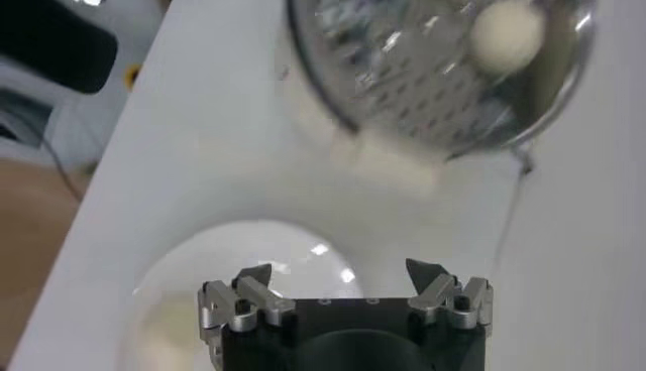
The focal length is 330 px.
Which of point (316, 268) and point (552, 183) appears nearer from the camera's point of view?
point (316, 268)

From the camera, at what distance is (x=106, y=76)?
829 mm

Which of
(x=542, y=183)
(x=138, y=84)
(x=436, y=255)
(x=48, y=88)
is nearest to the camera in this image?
(x=138, y=84)

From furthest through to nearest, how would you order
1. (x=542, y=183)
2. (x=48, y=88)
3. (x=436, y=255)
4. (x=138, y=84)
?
(x=48, y=88) → (x=542, y=183) → (x=436, y=255) → (x=138, y=84)

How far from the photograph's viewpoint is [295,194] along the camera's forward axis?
0.460 m

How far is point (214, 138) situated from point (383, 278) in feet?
1.015

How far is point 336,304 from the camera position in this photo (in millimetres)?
162

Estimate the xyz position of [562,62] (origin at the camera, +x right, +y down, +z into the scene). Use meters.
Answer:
(0.240, -0.131, 0.333)

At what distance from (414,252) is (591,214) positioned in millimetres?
373

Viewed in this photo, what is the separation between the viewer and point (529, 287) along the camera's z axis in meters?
0.566

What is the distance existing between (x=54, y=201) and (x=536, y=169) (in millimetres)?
1293

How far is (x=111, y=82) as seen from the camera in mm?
837

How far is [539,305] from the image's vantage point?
1.874ft

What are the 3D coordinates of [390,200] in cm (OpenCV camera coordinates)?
(9.6, 1.3, 49.8)

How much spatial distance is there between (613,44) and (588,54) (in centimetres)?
44.5

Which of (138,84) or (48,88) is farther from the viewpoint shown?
(48,88)

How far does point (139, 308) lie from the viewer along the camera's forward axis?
0.389 meters

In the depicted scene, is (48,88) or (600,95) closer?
(600,95)

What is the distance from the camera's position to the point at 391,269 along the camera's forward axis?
0.497m

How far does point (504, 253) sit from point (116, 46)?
0.991 metres

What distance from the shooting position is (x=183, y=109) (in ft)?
1.383

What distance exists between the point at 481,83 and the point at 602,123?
42.0 cm

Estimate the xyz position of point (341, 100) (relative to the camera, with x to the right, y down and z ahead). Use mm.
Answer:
(15, -83, 302)
